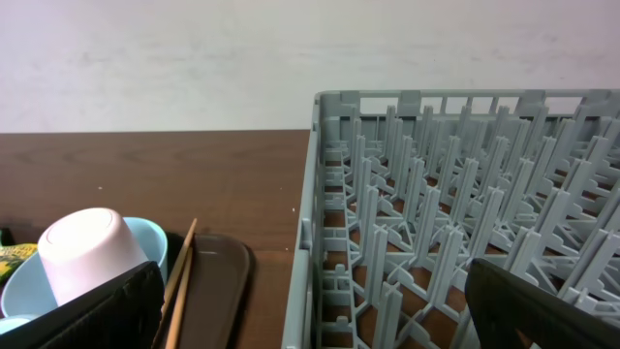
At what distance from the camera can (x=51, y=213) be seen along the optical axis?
40.5 centimetres

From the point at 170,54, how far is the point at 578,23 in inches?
26.94

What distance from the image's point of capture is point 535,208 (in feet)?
1.20

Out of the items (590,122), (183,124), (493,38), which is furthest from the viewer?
(183,124)

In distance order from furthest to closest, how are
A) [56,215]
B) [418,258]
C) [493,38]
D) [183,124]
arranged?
[183,124], [493,38], [56,215], [418,258]

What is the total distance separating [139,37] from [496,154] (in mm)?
583

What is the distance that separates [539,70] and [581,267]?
0.44 meters

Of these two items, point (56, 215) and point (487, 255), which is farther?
point (56, 215)

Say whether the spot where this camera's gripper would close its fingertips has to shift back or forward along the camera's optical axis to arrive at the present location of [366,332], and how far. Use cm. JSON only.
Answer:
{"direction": "forward", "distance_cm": 14.9}

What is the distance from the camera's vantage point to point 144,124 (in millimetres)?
629

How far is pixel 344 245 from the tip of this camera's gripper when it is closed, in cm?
23.3

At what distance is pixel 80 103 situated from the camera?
61.2cm

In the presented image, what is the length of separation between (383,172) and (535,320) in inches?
15.61

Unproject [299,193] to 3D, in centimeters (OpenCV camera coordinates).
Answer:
(-1.0, 2.8, 43.3)

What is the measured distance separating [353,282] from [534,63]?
52.2 centimetres

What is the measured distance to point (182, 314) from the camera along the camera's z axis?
0.27 meters

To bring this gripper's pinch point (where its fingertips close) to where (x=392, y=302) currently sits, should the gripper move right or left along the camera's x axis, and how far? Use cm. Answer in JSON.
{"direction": "right", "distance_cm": 5.1}

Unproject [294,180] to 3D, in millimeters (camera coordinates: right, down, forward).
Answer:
(-18, 11, 461)

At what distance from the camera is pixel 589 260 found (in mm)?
227

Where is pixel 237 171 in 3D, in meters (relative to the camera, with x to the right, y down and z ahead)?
(-0.107, -0.003, 0.488)

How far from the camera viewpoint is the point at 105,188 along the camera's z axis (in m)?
0.46

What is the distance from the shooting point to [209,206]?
40.9 centimetres

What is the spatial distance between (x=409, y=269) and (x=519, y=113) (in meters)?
0.32

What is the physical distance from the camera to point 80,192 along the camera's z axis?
44.7 cm

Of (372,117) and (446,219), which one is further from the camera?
(372,117)

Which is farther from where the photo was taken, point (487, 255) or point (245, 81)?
point (245, 81)

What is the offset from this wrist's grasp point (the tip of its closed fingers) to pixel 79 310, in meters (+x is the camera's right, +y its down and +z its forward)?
(-0.047, -0.006, -0.031)
